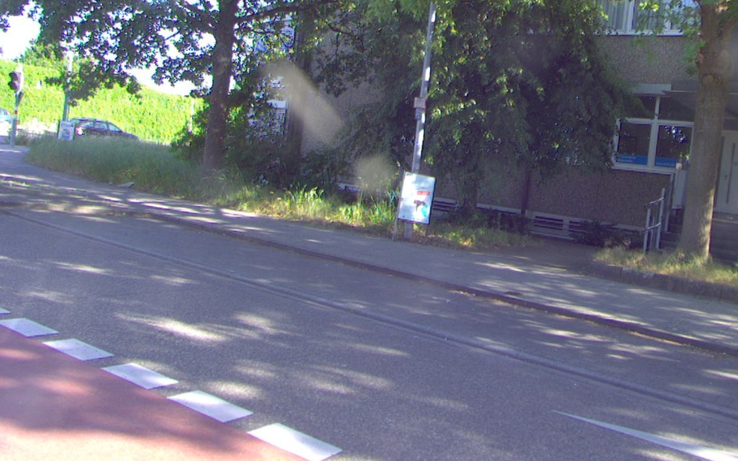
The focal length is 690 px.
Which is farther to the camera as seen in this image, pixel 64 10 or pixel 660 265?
pixel 64 10

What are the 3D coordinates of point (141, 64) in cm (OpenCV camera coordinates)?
(-667, -478, 2135)

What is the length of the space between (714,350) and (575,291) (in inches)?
100

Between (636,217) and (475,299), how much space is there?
39.2 ft

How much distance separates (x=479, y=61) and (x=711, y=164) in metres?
5.74

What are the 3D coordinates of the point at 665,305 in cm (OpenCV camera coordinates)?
(402, 100, 908)

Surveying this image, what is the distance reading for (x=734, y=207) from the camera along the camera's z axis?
17912mm

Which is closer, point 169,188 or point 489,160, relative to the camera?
point 489,160

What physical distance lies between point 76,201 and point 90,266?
19.6 ft

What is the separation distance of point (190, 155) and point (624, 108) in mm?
12890

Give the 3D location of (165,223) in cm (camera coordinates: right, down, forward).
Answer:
(-358, -15, 1302)

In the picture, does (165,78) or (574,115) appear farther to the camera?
(165,78)

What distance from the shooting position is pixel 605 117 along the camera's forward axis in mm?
14956

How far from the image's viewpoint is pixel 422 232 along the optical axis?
13.5m

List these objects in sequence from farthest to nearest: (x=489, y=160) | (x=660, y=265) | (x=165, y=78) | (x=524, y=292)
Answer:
(x=165, y=78) → (x=489, y=160) → (x=660, y=265) → (x=524, y=292)

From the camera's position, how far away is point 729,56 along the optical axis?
33.7ft

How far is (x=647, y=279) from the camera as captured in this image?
10241 mm

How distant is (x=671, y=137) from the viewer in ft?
70.7

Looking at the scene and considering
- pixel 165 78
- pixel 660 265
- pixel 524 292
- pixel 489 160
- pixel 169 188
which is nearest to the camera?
pixel 524 292

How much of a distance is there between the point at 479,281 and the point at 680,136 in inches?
591

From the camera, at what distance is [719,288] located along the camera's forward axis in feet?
31.5

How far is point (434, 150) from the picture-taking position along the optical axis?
14660mm

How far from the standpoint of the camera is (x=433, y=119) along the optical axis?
14.2m
